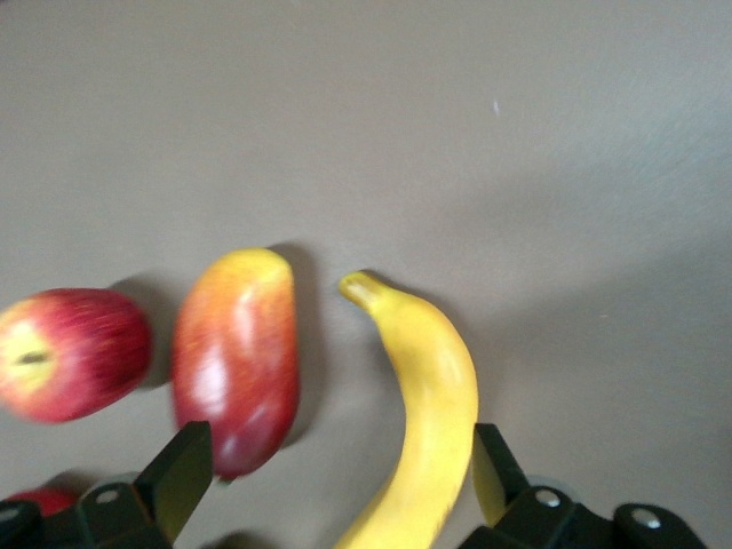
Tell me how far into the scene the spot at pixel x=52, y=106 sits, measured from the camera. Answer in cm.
The spot at pixel x=52, y=106 sits about 28 centimeters away.
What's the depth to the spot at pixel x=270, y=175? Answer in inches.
Its depth is about 10 inches.
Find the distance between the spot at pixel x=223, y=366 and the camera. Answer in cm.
That's 21 centimeters.
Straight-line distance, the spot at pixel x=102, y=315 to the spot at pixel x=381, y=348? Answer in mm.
Approximately 148 millimeters.
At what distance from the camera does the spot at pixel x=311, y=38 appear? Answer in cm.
It's roughly 25 centimeters from the lens.
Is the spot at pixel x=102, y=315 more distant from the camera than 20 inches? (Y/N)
N
